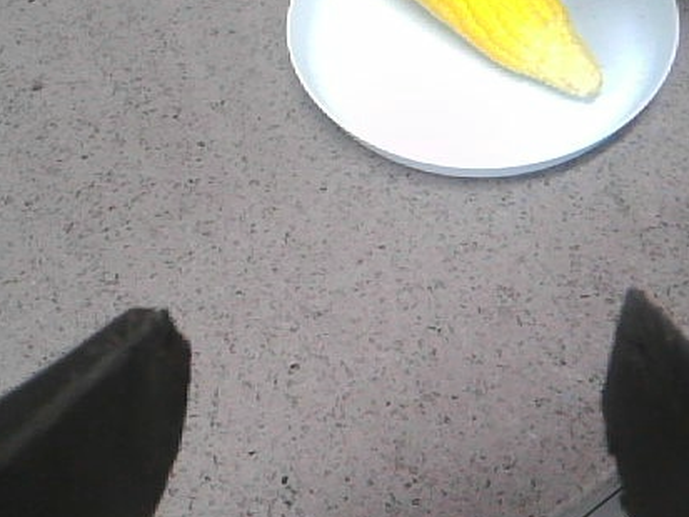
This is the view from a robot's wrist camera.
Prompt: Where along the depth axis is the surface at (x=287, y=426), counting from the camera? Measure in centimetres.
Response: approximately 31.0 centimetres

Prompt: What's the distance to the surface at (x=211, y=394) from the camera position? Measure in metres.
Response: approximately 0.319 metres

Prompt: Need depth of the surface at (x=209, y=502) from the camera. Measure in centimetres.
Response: approximately 30.0 centimetres

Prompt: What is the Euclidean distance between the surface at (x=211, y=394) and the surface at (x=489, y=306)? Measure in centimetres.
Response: approximately 11.2 centimetres

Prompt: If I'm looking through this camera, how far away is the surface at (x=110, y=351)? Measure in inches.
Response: approximately 3.9 inches

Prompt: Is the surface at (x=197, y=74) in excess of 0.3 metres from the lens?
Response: yes

